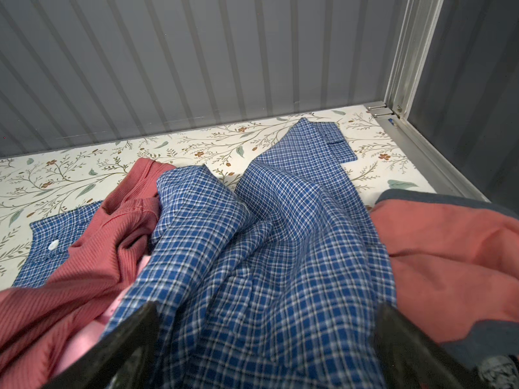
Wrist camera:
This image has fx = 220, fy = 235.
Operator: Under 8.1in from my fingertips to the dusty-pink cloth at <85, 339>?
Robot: Yes.
